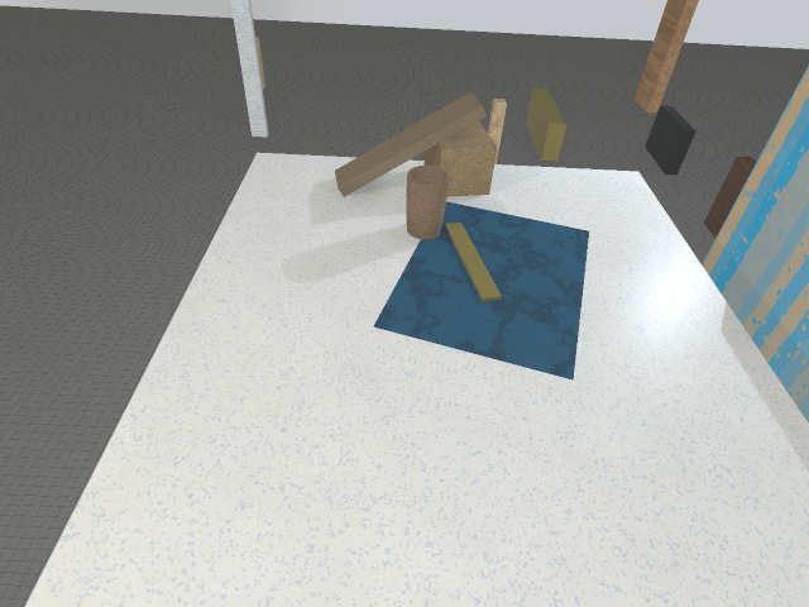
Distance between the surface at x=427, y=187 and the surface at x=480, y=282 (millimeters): 136 mm
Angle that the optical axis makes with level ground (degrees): 42 deg
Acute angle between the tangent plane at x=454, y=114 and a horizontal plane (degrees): 29 deg
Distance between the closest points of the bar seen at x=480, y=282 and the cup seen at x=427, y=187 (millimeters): 8 mm
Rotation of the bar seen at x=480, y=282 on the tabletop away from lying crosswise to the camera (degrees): 77 deg
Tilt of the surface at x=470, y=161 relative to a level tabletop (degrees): 90 deg
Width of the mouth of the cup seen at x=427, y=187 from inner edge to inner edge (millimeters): 50 mm
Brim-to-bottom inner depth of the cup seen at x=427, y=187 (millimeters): 81 mm
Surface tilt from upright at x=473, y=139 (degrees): 90 deg
